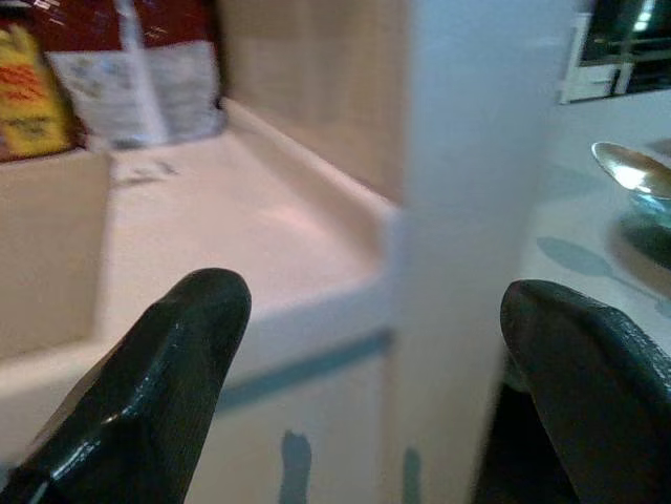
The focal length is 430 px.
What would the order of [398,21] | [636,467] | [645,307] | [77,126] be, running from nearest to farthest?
[636,467] → [398,21] → [645,307] → [77,126]

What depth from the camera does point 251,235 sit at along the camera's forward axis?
0.271 meters

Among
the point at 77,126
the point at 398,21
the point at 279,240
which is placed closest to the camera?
the point at 398,21

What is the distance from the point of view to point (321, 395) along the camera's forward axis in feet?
0.896

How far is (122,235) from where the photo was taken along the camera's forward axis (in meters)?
0.282

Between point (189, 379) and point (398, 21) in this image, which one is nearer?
point (189, 379)

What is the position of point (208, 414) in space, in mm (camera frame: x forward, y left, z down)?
(83, 26, 31)

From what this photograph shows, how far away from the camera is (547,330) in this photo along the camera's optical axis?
8.4cm

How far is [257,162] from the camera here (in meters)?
0.394

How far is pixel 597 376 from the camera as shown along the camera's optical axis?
2.73 inches

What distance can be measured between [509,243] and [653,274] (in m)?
0.192

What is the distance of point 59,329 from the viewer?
19.8cm

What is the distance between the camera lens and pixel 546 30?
206mm

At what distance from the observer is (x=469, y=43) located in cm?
19.2

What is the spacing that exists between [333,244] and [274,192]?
0.321 feet

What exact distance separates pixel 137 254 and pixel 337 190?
0.416 ft

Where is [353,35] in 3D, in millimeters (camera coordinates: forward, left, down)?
(211, -7, -107)

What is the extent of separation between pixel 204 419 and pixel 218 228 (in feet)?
0.706

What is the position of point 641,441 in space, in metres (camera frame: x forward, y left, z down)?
(0.060, -0.043, 0.027)

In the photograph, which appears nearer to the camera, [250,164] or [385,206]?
[385,206]

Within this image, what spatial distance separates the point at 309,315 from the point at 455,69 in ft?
0.453

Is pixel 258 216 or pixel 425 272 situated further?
pixel 258 216

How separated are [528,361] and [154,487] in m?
0.074
